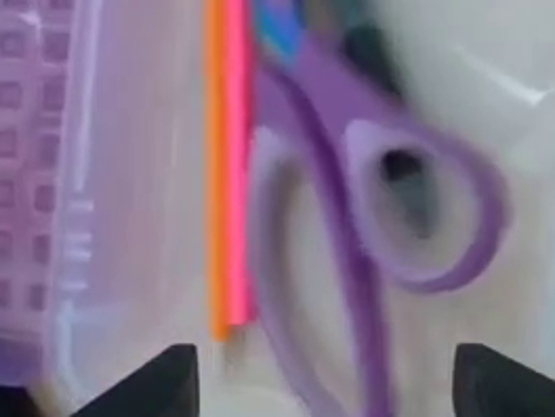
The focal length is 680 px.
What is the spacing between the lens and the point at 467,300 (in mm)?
167

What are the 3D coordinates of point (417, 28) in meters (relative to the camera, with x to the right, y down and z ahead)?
(0.035, -0.045, 0.175)

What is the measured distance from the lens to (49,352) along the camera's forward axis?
0.20 m

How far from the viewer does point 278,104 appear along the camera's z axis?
17.9 cm

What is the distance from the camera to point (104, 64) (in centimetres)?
20.0

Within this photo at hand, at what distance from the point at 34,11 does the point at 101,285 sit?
9.1 centimetres

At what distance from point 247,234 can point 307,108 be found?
3.7 cm

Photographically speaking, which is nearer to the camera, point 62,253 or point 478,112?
point 478,112

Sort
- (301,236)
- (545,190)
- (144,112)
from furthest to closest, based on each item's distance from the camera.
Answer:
(144,112) → (301,236) → (545,190)

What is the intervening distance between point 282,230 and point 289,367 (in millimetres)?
36

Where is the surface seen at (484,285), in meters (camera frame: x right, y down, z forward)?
(0.050, 0.019, 0.165)

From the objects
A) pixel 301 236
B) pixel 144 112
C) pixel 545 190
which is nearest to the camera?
pixel 545 190

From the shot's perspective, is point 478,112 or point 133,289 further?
point 133,289

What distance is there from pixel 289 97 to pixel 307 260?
0.04 meters

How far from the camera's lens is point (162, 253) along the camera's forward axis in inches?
8.07

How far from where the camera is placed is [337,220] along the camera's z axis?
167 mm

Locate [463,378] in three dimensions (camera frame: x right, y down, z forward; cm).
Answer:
(2.8, 2.5, 10.0)

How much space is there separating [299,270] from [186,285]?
38 millimetres

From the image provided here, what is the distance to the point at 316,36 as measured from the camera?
0.573ft

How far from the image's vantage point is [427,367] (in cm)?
17.0

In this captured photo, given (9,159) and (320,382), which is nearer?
(320,382)

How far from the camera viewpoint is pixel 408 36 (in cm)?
17.6
